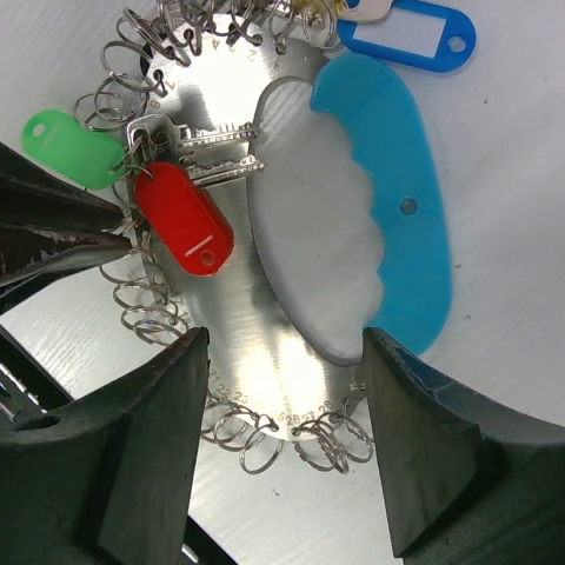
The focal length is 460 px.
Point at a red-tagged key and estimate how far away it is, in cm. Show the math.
Pixel: (183, 214)
Edge pixels: (148, 166), (220, 266)
Size in the image = √((220 − 148)² + (266 − 166)²) = 123 px
True size ≈ 4.8 cm
Distance = focal length × true size / size in the image = 460 × 4.8 / 123 = 18.0 cm
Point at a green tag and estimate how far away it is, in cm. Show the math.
Pixel: (81, 153)
Edge pixels: (26, 126), (122, 174)
Size in the image = √((122 − 26)² + (174 − 126)²) = 107 px
True size ≈ 4.4 cm
Distance = focal length × true size / size in the image = 460 × 4.4 / 107 = 18.9 cm
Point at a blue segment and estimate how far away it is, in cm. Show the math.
Pixel: (356, 88)
Edge pixels: (350, 54), (429, 345)
Size in the image = √((429 − 350)² + (345 − 54)²) = 302 px
True size ≈ 11.2 cm
Distance = focal length × true size / size in the image = 460 × 11.2 / 302 = 17.1 cm
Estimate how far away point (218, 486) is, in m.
0.216
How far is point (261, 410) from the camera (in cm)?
20.4
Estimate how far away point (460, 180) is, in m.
0.169
